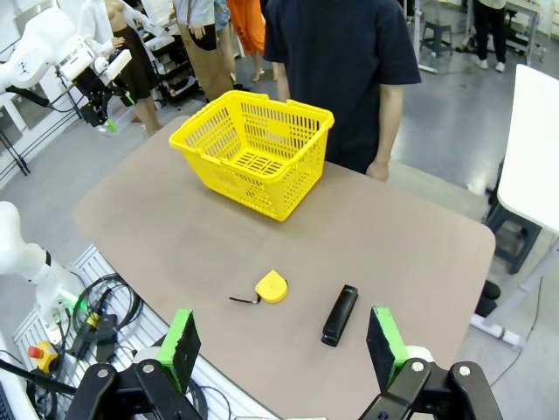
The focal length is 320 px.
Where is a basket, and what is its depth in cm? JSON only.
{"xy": [255, 148], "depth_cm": 94.4}
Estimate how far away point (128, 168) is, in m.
1.044
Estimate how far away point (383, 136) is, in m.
0.966
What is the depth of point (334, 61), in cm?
79.3
